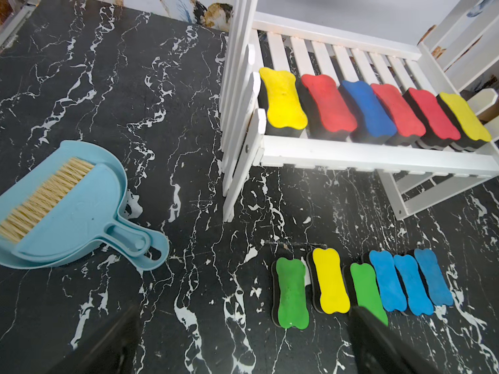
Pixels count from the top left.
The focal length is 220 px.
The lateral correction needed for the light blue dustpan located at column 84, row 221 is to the left.
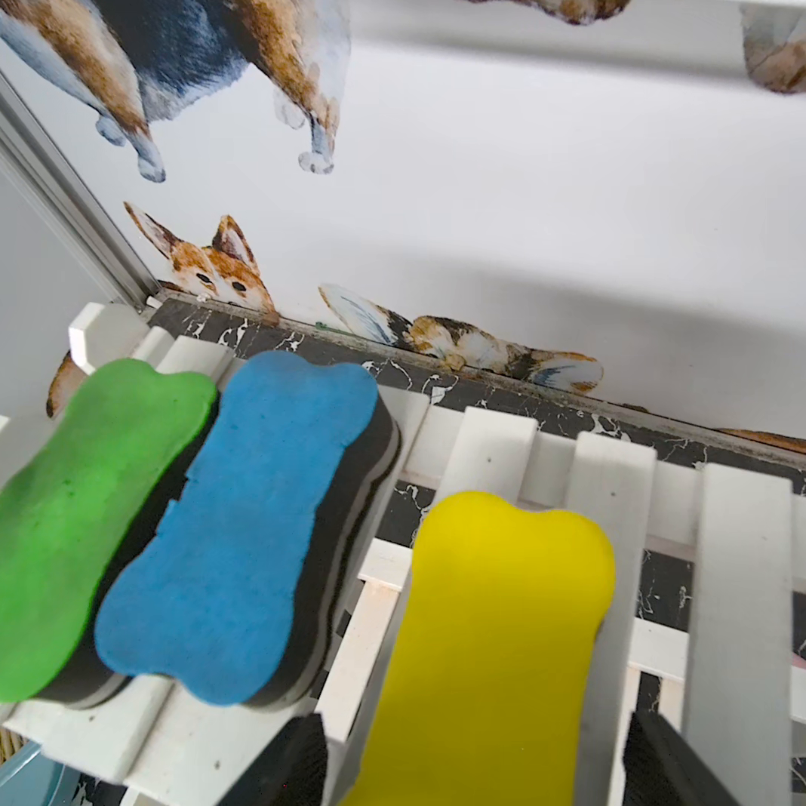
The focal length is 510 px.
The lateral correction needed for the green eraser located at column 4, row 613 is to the left.
